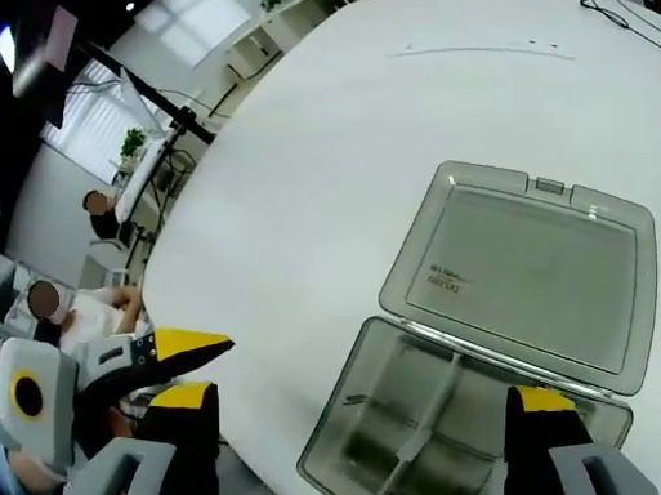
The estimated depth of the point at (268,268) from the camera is 288mm.
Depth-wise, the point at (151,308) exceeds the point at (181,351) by 336mm.
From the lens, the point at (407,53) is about 339mm away.
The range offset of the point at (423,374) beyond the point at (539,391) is 88mm.
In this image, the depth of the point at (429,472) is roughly 124mm.
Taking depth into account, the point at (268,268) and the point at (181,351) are 164mm apart.
